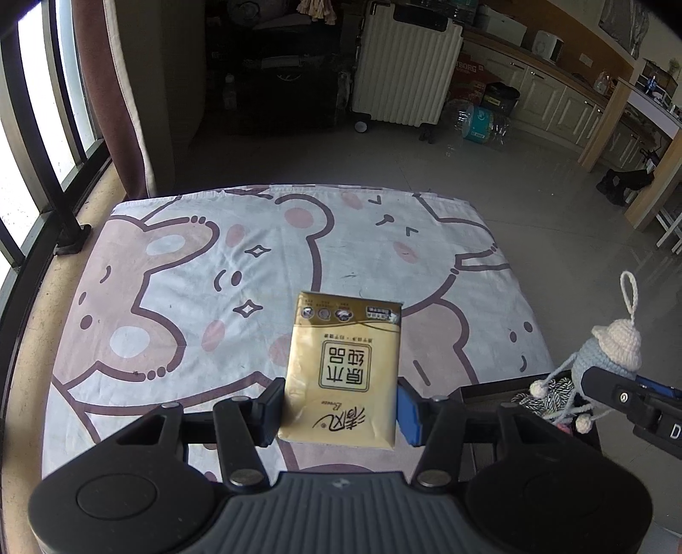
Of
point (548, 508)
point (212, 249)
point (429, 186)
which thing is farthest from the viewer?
point (429, 186)

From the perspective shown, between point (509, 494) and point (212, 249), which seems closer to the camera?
point (509, 494)

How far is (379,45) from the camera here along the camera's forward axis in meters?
0.795

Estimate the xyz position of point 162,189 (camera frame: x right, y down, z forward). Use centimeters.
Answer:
(-37.5, -25.9, 56.2)

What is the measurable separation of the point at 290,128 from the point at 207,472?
1.075m

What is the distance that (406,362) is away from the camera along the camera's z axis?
1.242 feet

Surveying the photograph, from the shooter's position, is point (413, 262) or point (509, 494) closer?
point (509, 494)

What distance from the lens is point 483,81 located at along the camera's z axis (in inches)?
44.08

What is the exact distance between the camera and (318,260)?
0.453 metres

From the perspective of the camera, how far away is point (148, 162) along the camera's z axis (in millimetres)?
467

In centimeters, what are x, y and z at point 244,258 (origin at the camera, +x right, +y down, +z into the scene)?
(-13.6, -7.6, 43.6)

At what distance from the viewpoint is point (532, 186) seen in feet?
3.584

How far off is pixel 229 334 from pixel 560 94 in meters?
2.247

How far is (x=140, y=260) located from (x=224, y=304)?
17.7 centimetres

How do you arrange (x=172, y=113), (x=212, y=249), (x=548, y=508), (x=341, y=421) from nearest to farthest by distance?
(x=548, y=508) < (x=341, y=421) < (x=212, y=249) < (x=172, y=113)

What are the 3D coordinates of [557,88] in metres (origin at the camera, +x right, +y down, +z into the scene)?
(1.341, -1.378, 1.239)

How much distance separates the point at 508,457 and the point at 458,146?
140.3cm

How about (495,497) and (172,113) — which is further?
(172,113)

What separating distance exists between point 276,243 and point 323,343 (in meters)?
0.351

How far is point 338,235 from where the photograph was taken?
0.487 meters

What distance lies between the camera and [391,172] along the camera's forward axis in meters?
0.938

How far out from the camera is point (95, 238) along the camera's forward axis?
1.687 ft

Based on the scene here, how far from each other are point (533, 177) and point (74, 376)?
163.2 cm
